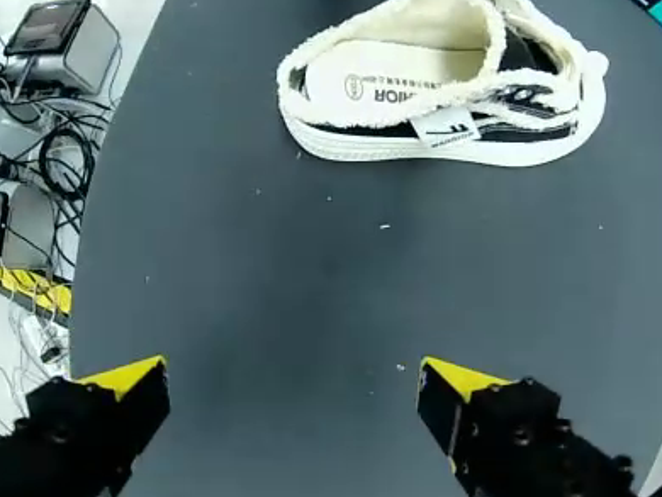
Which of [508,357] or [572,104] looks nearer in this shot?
[572,104]

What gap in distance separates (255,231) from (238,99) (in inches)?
3.81

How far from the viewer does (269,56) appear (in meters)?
0.235

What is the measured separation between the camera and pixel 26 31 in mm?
577

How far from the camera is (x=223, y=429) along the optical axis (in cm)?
22.6

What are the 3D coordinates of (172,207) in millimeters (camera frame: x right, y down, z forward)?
(-109, -27, 227)

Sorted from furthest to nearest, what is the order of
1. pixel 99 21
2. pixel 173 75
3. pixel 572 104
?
pixel 99 21
pixel 173 75
pixel 572 104

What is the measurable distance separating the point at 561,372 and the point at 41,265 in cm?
115.8

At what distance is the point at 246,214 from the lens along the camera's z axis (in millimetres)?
231

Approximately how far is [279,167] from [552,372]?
0.277 m

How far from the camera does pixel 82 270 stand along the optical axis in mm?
220

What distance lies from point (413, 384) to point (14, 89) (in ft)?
3.898

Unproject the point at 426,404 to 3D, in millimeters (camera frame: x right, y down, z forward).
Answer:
(31, 48, 101)

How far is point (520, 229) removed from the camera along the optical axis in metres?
0.247

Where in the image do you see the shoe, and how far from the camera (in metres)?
[443,92], 0.162 metres

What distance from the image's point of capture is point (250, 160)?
0.761 feet

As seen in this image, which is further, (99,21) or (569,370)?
(99,21)

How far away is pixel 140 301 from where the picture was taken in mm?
224
